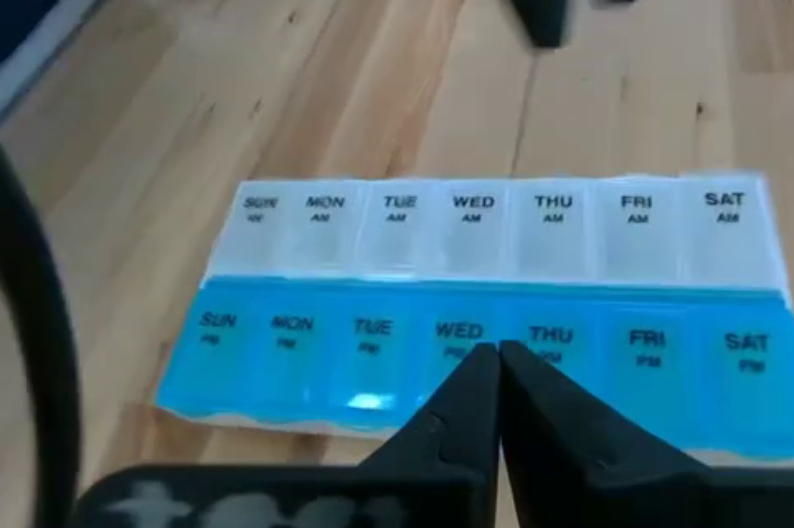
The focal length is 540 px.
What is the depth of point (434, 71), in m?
0.28
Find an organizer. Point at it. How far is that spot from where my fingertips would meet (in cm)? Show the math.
Where the fingertips would meet: at (502, 367), depth ≈ 11.0 cm
Organizer: at (373, 274), depth ≈ 16.8 cm
Ahead = object depth - fingertip depth = 16.8 - 11.0 = 5.8 cm
Right of the fingertips ≈ -3.5 cm
Down from the fingertips ≈ -1.9 cm
Straight-line distance = √(ahead² + right² + down²) = √(5.8² + (-3.5)² + (-1.9)²) = 7.0 cm
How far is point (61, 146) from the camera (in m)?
0.29
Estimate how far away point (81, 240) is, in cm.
24.7
